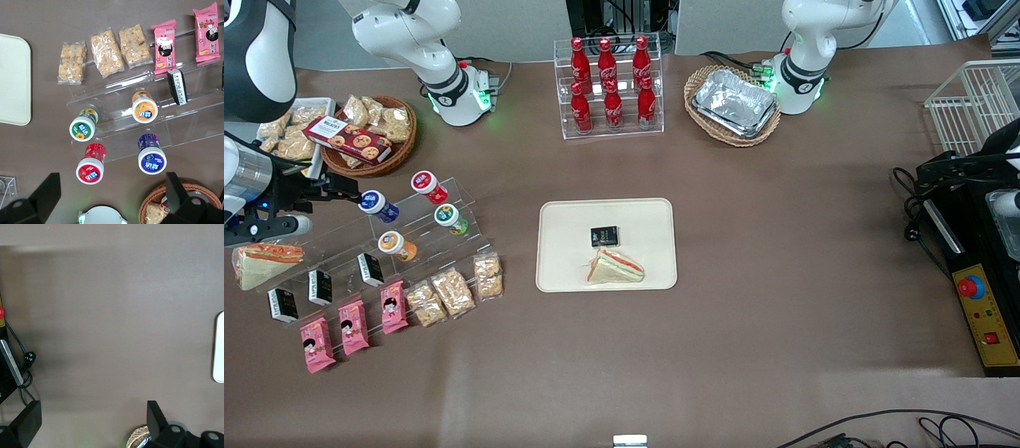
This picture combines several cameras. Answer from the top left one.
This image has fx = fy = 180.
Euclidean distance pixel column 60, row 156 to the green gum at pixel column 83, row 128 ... 28.0 centimetres
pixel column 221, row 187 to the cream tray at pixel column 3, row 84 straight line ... 80.3 centimetres
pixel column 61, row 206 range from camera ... 70.2 centimetres
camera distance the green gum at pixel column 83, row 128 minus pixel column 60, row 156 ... -22.9 centimetres
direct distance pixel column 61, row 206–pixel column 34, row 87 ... 45.9 centimetres
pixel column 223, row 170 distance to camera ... 58.9 centimetres
